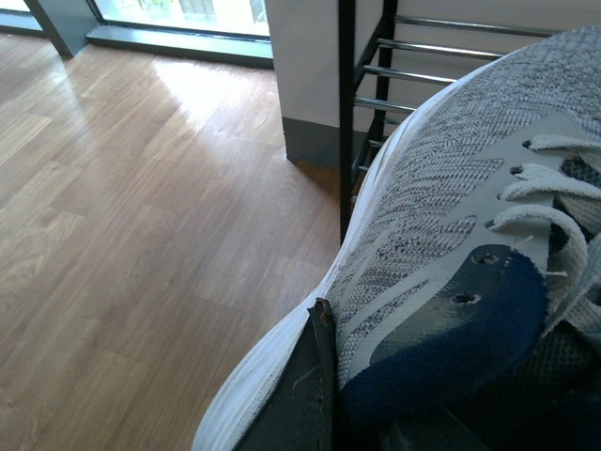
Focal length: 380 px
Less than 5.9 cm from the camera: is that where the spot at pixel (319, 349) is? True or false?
False
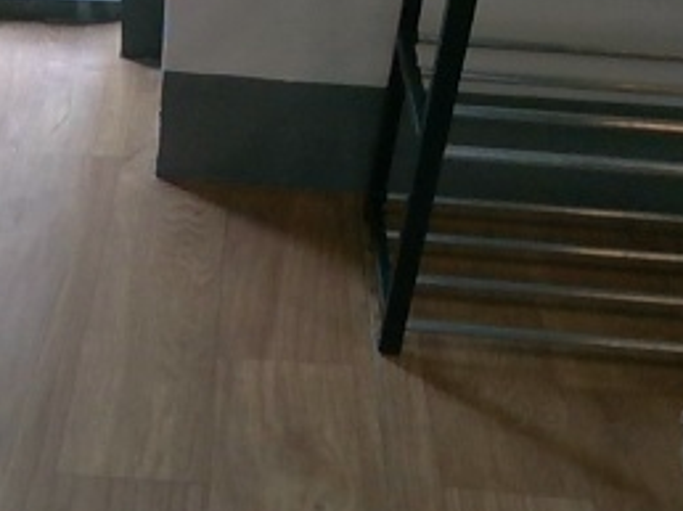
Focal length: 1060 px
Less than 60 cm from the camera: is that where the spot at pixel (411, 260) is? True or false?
False
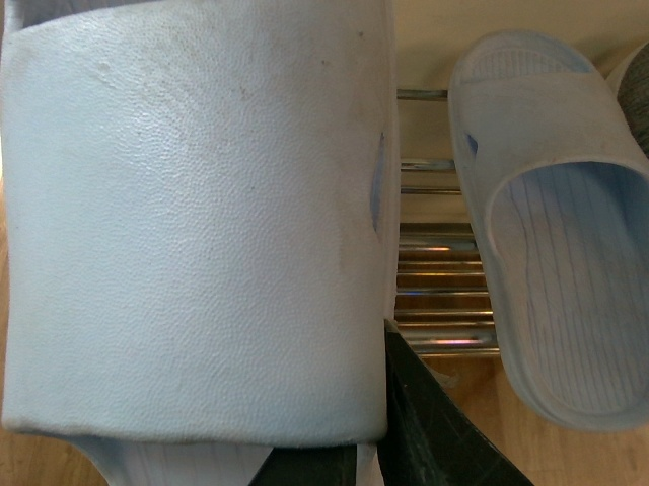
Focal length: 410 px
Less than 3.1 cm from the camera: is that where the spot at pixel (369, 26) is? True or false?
False
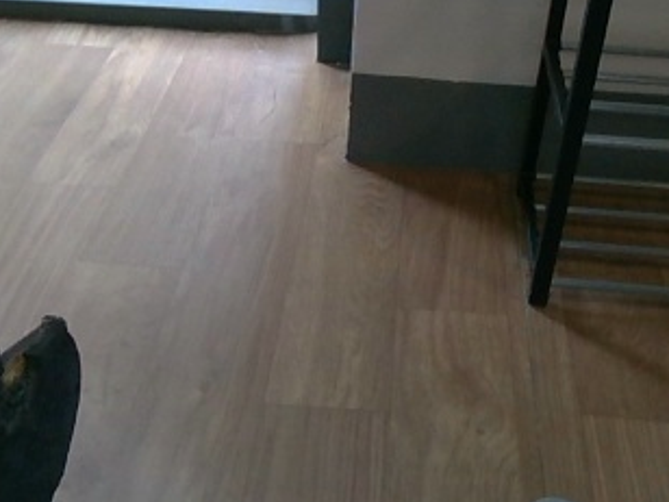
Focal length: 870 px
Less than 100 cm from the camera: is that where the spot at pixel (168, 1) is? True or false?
False
